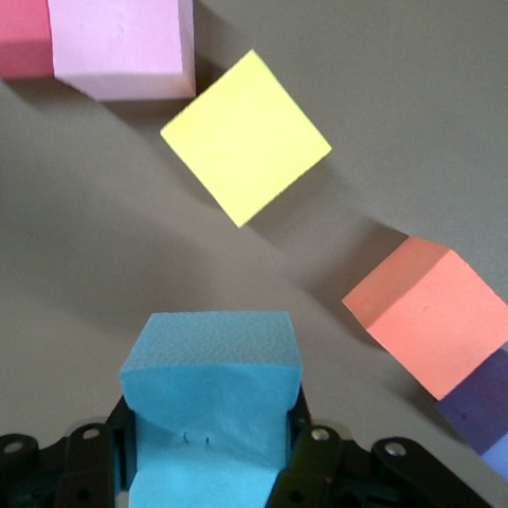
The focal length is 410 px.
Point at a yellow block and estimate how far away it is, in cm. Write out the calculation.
Location: (243, 137)
Edge pixels: (206, 91), (286, 186)
Size in the image = √((286 - 206)² + (186 - 91)²) = 124 px
Actual size ≈ 6.0 cm
Depth = focal length · actual size / size in the image = 410 · 6.0 / 124 = 19.8 cm
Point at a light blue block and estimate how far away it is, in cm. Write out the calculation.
Location: (211, 380)
Edge pixels: (133, 410), (288, 410)
Size in the image = 288 - 133 = 155 px
Actual size ≈ 5.0 cm
Depth = focal length · actual size / size in the image = 410 · 5.0 / 155 = 13.2 cm
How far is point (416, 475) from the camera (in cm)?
9.6
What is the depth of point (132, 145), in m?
0.261
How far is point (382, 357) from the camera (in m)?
0.284
